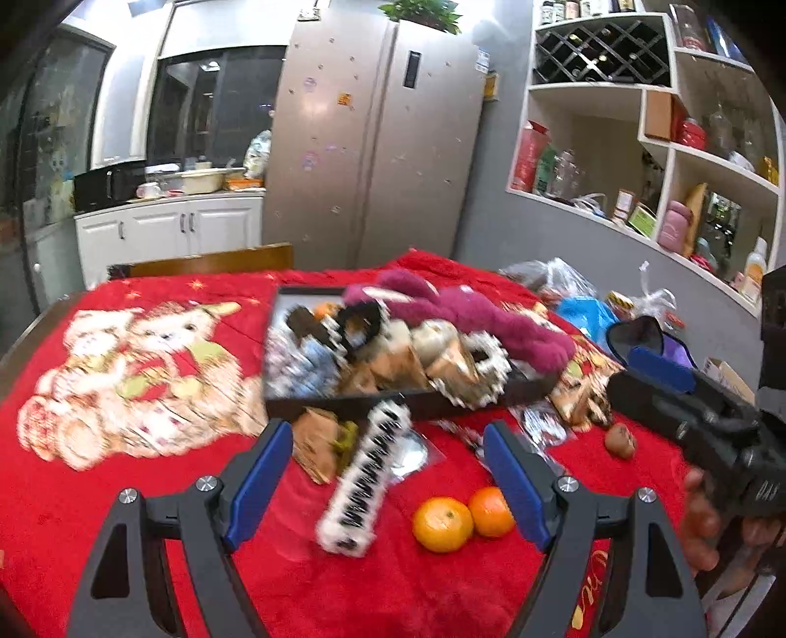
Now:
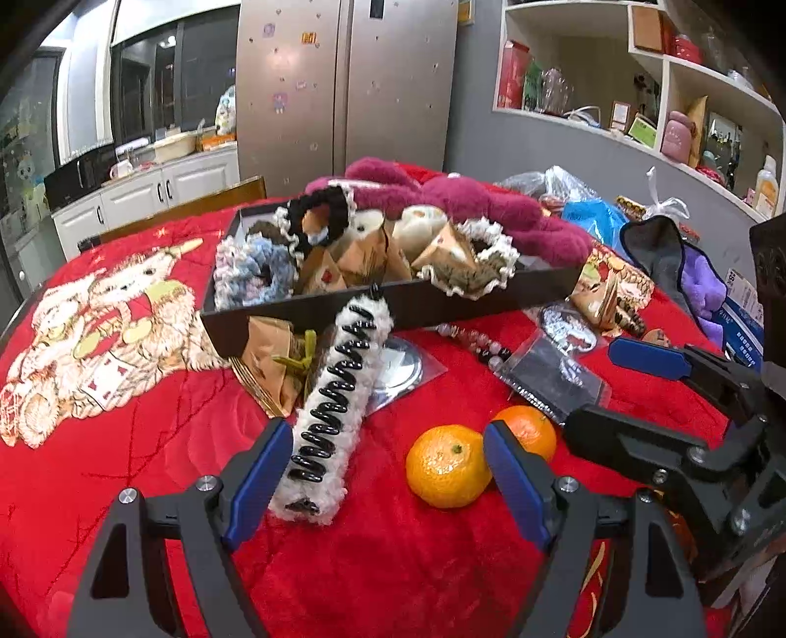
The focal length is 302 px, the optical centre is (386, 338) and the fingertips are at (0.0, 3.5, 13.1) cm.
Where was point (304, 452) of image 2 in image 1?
[348, 508]
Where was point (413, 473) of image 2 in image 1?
[418, 527]
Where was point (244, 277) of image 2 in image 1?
[301, 375]
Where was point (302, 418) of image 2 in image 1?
[344, 485]
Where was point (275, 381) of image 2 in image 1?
[321, 456]
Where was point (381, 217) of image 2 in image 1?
[406, 328]
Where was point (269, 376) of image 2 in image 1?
[318, 453]
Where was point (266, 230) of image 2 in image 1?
[316, 331]
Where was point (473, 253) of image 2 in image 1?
[474, 368]
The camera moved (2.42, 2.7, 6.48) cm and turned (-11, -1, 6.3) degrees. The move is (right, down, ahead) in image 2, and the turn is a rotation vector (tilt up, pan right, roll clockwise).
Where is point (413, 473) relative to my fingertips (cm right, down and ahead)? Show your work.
Same point in image 1: (418, 527)
Lens distortion: too large to triangulate
Depth by eye ≈ 11.9 cm
Right of the camera ≈ 1.2 cm
Down from the camera ≈ 5.7 cm
Offset = (right, down, depth) - fingertips = (1.2, 5.7, 11.9) - (0.0, 3.5, 13.1) = (1.2, 2.2, -1.2) cm
Between the fingers? no
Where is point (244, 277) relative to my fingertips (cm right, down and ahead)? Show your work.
Same point in image 1: (301, 375)
Lens distortion: too large to triangulate
Depth by eye ≈ 16.0 cm
Right of the camera ≈ -8.3 cm
Down from the camera ≈ -3.6 cm
Offset = (right, down, depth) - fingertips = (-8.3, -3.6, 16.0) - (0.0, 3.5, 13.1) = (-8.3, -7.1, 2.9) cm
Between the fingers? no
